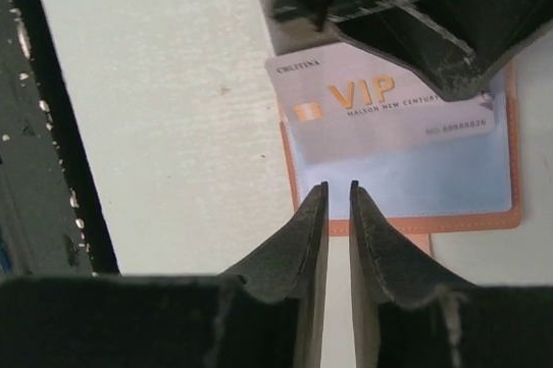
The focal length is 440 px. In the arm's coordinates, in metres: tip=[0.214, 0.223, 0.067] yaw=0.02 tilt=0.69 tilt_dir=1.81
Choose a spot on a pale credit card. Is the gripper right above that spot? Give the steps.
Pale credit card: pixel (361, 109)
Going straight down, the gripper lands at: (360, 154)
Error right in the image ≈ 0.001 m
Error up in the image ≈ 0.022 m
Image right, in the arm's axes = (cos(yaw), sin(yaw)) = (cos(0.02), sin(0.02)) = (1.000, 0.020)
Image up, in the arm's axes = (-sin(yaw), cos(yaw)) = (-0.020, 1.000)
Move = error right × image right + error up × image up = 0.001 × (1.000, 0.020) + 0.022 × (-0.020, 1.000) = (0.001, 0.022) m
New position = tip + move = (0.214, 0.223) + (0.001, 0.022) = (0.215, 0.245) m
Length of the move = √(0.001² + 0.022²) = 0.022 m
Lined up (within 0.02 m)? 0.022 ≥ 0.02, so no
